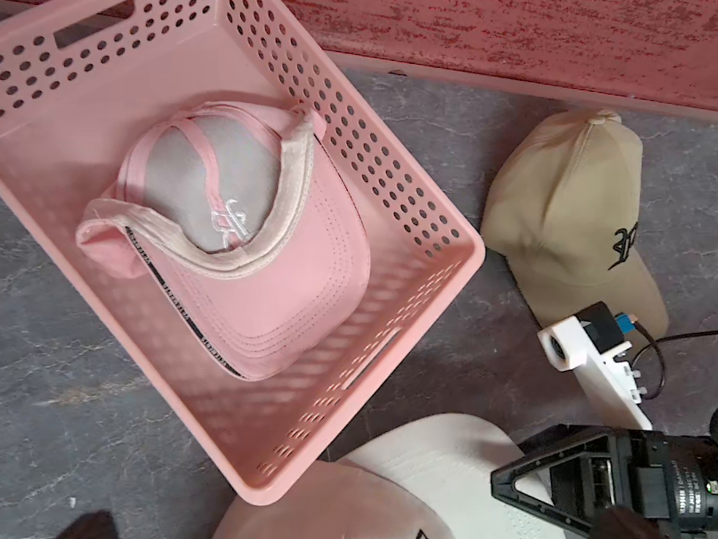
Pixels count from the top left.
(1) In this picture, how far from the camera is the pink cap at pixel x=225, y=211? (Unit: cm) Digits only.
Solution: 41.6
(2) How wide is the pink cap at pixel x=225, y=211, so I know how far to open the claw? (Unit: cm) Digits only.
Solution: 21.2
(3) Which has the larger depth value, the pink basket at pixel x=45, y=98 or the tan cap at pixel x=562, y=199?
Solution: tan cap
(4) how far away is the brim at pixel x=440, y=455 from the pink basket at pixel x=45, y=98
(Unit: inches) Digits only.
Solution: 15.6
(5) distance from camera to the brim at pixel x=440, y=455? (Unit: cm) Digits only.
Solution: 35.6
